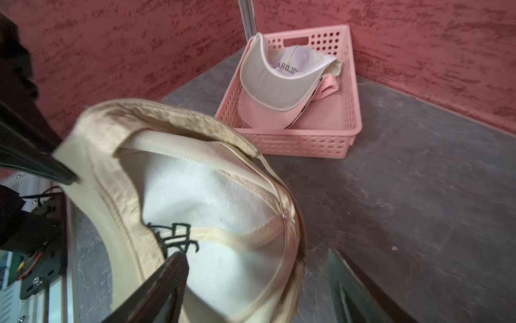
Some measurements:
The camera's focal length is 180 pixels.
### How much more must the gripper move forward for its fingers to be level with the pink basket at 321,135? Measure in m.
0.204 m.

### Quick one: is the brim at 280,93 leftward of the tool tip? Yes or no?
No.

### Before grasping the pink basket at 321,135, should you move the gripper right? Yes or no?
Yes.

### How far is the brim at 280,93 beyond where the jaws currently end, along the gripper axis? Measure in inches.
14.5 in.

